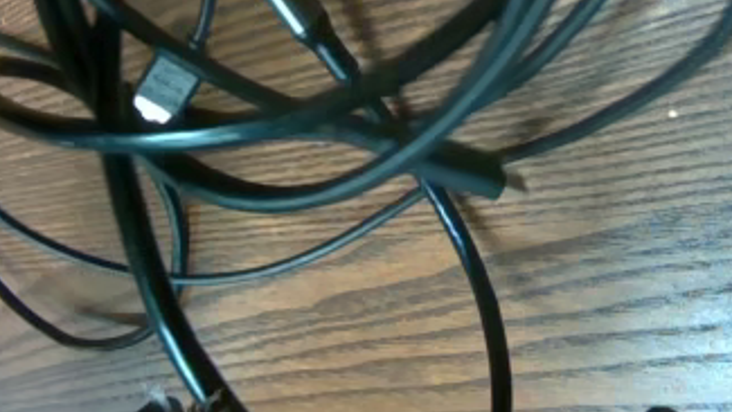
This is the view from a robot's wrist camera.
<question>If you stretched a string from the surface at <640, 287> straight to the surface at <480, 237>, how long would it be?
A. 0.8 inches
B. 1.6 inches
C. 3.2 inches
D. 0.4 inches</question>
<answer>B</answer>
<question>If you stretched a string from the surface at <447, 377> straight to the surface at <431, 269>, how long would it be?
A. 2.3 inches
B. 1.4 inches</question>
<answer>B</answer>
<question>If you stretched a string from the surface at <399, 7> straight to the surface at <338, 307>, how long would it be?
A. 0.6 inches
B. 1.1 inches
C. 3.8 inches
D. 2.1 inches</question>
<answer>C</answer>
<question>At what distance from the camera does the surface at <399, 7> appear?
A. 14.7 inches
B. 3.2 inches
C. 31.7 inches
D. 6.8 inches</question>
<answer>D</answer>
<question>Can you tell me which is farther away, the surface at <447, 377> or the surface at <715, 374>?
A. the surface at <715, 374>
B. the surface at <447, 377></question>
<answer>B</answer>
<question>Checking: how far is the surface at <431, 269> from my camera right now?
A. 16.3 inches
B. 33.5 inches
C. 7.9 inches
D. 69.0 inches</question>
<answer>C</answer>
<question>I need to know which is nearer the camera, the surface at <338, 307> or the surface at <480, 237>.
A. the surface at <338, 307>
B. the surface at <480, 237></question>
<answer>B</answer>
